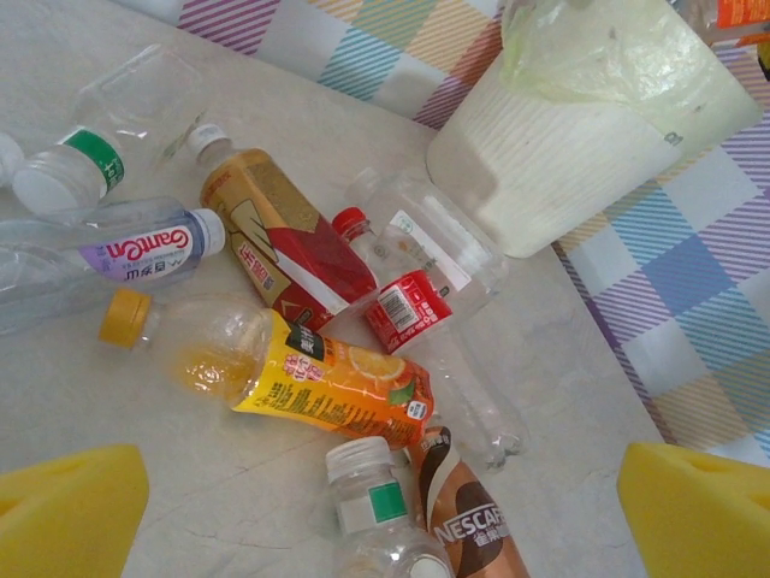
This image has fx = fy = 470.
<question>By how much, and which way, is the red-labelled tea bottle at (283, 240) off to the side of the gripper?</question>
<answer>0.064 metres to the left</answer>
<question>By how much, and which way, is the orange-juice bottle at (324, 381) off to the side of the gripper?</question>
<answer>0.032 metres to the left</answer>
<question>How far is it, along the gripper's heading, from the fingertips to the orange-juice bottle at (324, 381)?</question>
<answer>0.159 metres</answer>
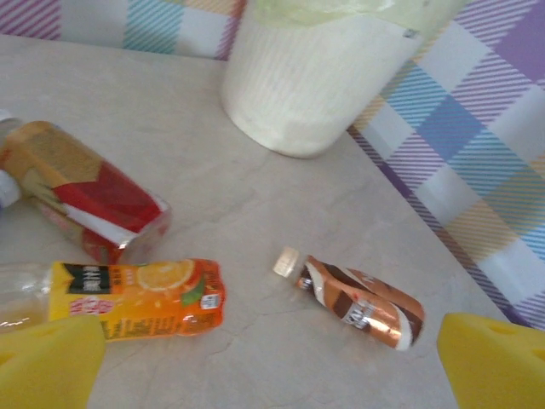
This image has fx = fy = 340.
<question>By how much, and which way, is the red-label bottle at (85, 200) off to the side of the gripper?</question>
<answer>0.143 metres to the left</answer>
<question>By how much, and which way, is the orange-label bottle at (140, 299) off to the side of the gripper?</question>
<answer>0.090 metres to the left</answer>
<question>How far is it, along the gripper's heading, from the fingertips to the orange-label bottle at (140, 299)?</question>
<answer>0.114 metres</answer>
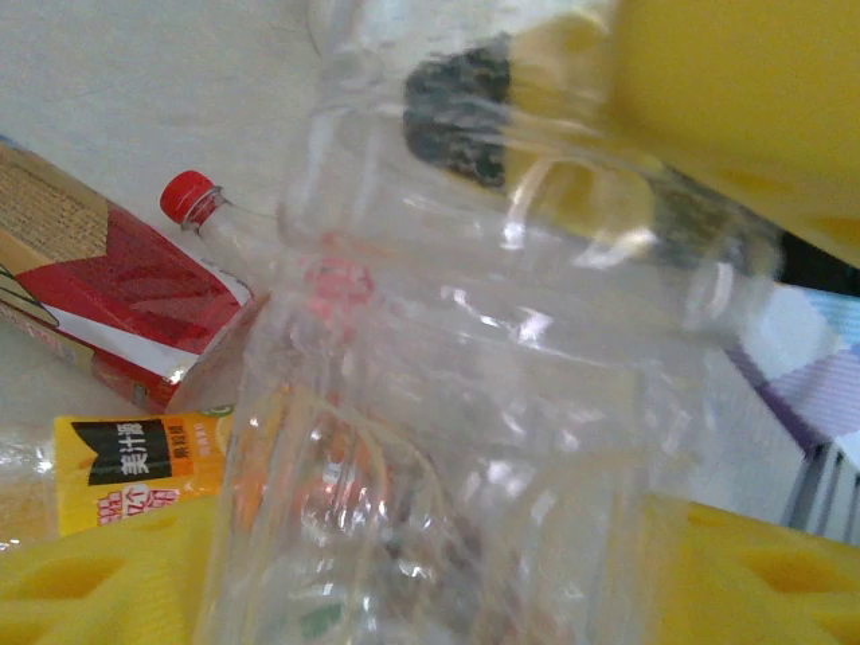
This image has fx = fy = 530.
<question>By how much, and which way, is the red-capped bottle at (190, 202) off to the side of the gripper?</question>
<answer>0.125 metres to the left</answer>
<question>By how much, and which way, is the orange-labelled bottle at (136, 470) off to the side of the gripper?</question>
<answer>0.105 metres to the left</answer>
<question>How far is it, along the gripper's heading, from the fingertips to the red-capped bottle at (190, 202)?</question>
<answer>0.215 metres</answer>
